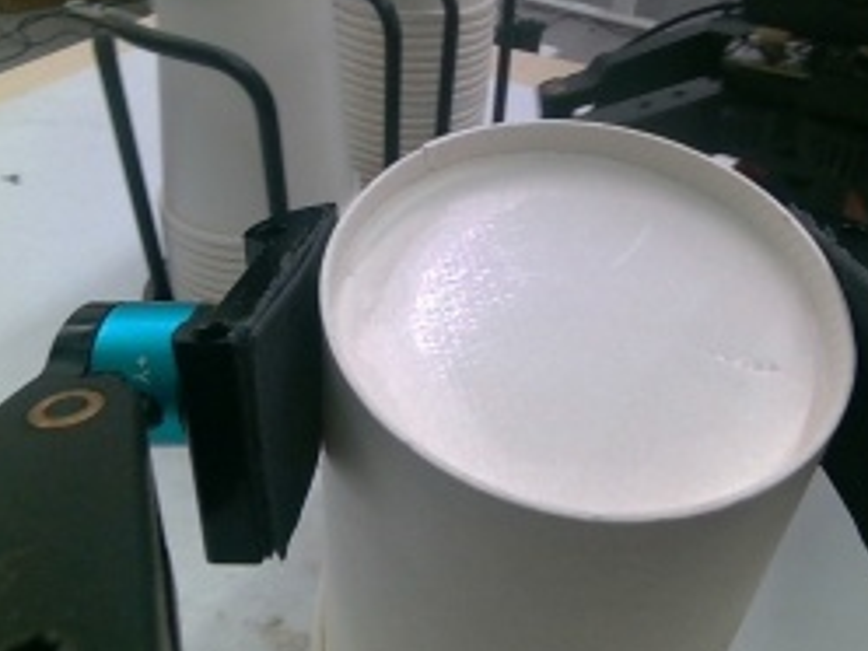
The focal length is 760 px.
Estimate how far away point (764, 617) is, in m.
0.226
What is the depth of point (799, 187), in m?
0.193
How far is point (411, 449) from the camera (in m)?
0.069
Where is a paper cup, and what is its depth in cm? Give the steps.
Pixel: (586, 313)
Opposite edges: (330, 397), (845, 397)
Size in the image = 845 − 330 = 515 px
Actual size ≈ 5.1 cm
Distance = focal length × actual size ÷ size in the image = 760 × 5.1 ÷ 515 = 7.5 cm
